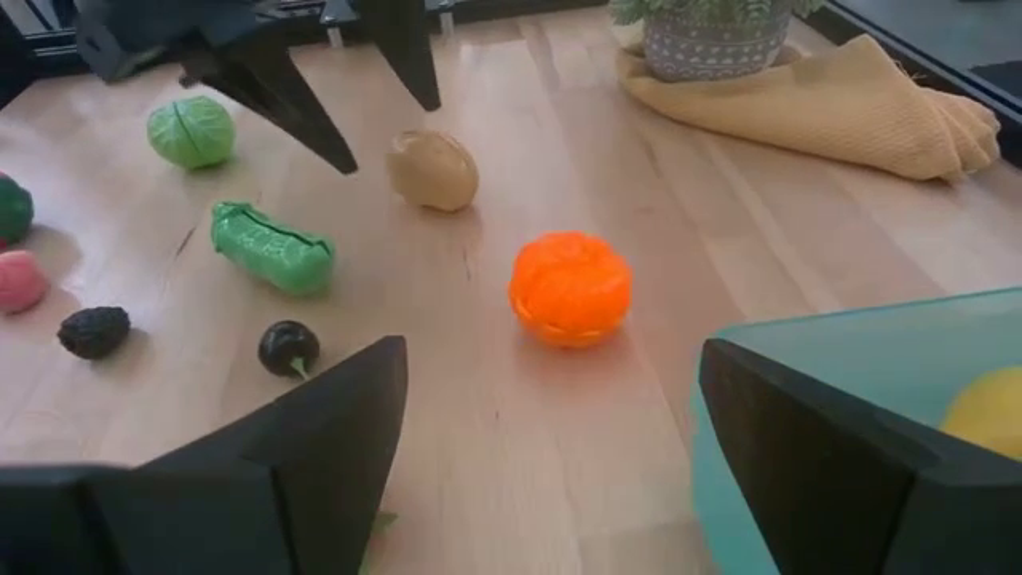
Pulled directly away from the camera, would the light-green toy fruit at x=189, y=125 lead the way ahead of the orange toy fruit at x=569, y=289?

yes

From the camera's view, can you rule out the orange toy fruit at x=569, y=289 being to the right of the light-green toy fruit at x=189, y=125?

no

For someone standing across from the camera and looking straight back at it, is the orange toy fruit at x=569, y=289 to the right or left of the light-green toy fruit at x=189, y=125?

left

